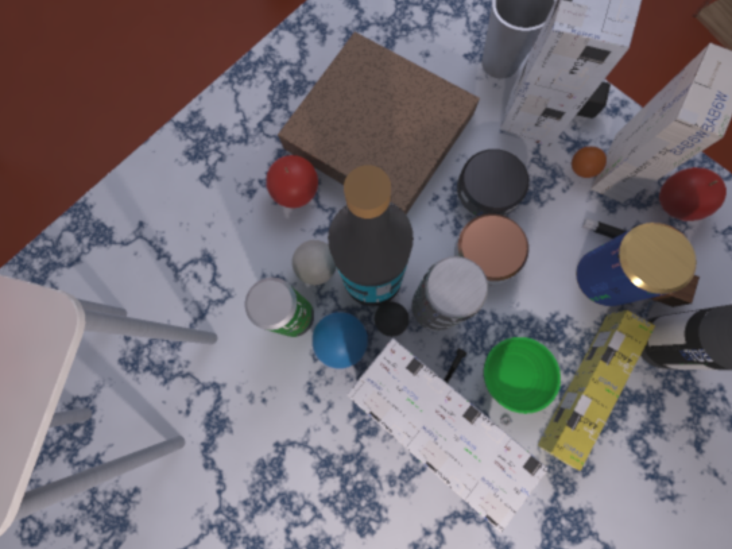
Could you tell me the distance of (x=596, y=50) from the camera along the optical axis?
42.8 centimetres

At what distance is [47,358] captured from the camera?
0.925 feet

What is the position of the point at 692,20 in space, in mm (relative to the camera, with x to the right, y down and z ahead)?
(1153, -899, 1603)

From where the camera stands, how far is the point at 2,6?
170.9 cm

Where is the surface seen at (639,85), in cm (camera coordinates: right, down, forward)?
(94.4, -65.3, 155.9)

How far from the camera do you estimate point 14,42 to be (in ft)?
5.488

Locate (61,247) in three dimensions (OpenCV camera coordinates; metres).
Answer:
(-0.425, -0.037, 0.591)

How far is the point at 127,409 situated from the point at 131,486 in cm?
9.1

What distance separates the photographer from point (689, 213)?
1.763ft

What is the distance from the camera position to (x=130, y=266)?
1.913 feet

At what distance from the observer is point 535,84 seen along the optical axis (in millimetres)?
496

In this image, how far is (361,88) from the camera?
22.85 inches

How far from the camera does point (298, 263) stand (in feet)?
1.725

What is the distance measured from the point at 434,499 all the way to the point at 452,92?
50.3cm

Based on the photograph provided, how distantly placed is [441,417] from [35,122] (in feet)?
6.370

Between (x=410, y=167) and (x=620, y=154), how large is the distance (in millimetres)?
247
